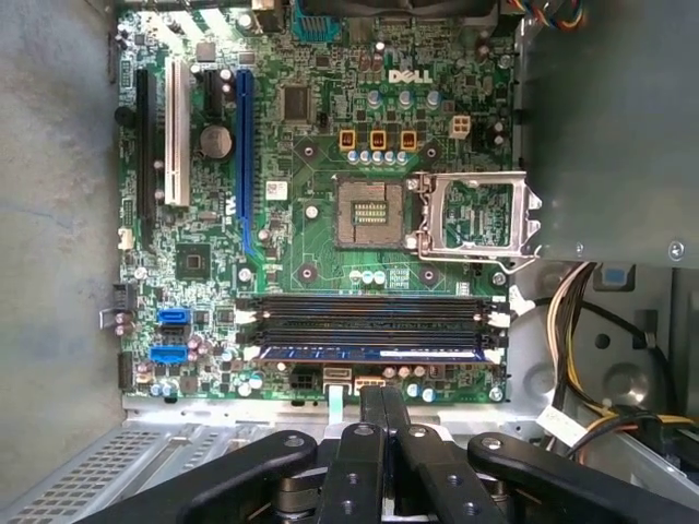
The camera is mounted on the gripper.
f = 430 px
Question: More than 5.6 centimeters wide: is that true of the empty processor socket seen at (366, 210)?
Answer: no

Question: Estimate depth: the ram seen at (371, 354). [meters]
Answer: Looks like 0.250 meters.

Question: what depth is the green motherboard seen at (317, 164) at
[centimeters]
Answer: Depth: 26.8 centimeters.

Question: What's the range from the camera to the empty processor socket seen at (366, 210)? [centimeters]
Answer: It's about 26.7 centimeters away.

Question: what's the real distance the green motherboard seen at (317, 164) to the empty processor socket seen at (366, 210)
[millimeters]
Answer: Straight line: 42 millimeters.

